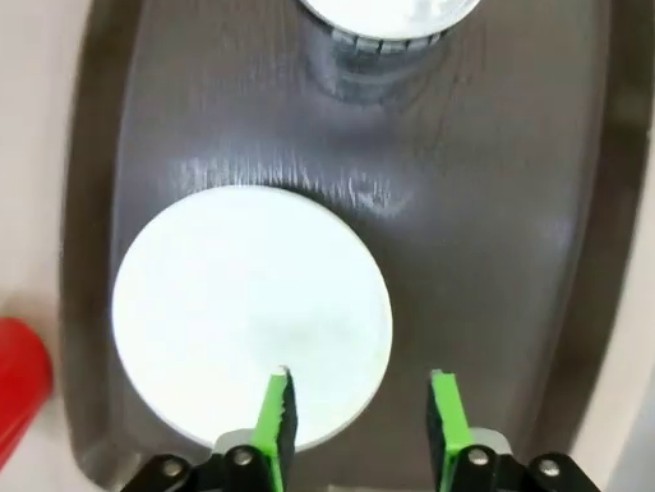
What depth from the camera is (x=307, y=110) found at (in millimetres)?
216

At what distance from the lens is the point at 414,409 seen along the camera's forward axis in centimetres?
24.4

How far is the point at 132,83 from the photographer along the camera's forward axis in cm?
21.3

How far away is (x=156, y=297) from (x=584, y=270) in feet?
0.705

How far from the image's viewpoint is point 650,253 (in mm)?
231

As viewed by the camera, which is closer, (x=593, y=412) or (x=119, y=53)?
(x=119, y=53)

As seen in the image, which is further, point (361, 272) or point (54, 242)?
point (54, 242)

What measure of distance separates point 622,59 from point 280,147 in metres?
0.191

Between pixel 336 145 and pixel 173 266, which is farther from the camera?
pixel 336 145

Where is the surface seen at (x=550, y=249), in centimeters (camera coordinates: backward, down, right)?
(-22.9, 0.1, 12.0)

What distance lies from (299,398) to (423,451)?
0.366ft

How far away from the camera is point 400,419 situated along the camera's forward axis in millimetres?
245

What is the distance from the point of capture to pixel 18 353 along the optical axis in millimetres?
214

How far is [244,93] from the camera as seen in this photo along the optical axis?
0.214 meters

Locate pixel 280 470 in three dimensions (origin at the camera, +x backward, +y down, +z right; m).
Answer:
(-0.107, 0.056, -0.013)

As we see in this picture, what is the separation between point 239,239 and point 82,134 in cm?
10.3

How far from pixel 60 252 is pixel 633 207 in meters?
0.287

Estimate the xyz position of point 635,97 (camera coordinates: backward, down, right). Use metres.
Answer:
(-0.198, -0.081, 0.160)

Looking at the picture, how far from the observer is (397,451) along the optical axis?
24.9cm

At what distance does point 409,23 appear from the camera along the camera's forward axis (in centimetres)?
9.6

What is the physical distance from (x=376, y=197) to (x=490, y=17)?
11.2 cm
